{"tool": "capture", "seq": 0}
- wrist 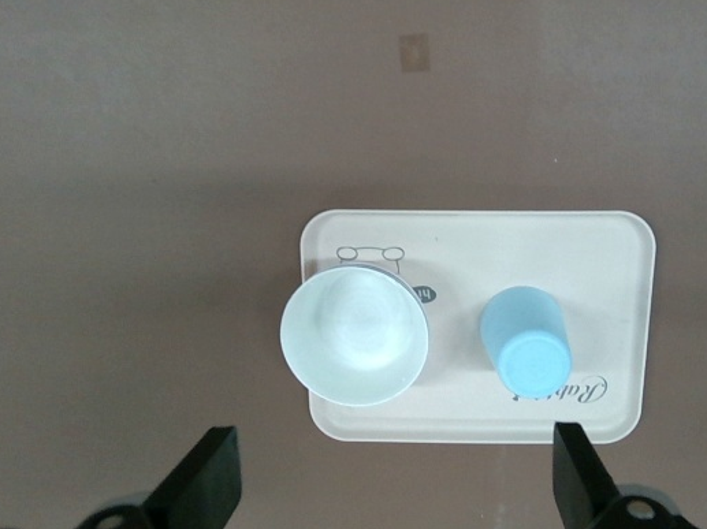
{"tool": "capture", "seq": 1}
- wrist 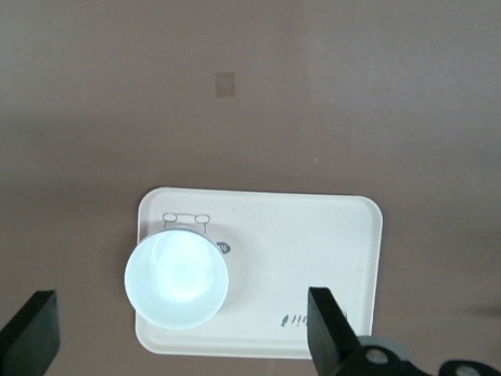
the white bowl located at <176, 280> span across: 11.7 cm
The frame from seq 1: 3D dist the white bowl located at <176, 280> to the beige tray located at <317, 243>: 18.4 cm
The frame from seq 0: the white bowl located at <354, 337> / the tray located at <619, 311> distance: 23.5 cm
